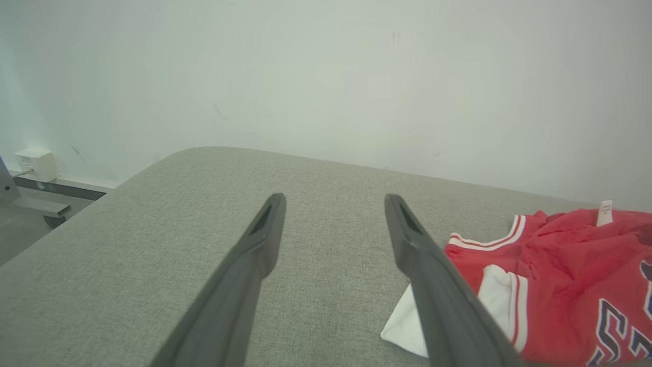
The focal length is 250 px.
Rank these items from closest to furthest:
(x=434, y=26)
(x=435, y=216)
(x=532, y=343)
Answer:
(x=532, y=343), (x=435, y=216), (x=434, y=26)

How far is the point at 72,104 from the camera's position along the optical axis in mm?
661

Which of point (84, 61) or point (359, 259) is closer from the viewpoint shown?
point (359, 259)

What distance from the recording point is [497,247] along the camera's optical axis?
0.280 m

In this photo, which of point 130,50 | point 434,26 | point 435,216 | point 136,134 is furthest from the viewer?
point 136,134

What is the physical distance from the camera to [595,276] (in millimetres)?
217

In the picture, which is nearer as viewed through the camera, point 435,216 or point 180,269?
point 180,269

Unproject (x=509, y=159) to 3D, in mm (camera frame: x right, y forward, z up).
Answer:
(482, 638, 40)

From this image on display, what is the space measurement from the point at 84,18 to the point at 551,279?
982mm

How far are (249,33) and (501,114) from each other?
0.624 metres

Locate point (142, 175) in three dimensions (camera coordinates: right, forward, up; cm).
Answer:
(-28.7, 38.6, -0.1)

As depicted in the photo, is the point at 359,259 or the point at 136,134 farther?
the point at 136,134

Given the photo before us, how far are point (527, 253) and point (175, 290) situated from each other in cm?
34.6

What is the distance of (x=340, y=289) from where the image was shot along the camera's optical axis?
0.222 metres

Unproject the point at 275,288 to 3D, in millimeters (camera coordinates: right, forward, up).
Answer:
(-43, 218, -101)

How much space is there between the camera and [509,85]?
0.561 metres

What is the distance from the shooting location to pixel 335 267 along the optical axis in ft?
0.797

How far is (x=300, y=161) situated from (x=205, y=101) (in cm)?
35.0

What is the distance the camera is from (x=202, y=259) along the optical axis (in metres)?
0.238

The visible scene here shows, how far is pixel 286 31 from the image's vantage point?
1.803 ft

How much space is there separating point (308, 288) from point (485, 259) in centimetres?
18.6

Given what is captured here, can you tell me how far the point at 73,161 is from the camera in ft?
2.441

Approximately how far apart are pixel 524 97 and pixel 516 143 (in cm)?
11.5
